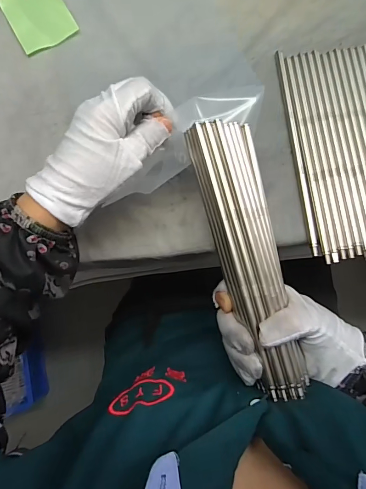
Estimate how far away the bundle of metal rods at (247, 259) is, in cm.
28.2
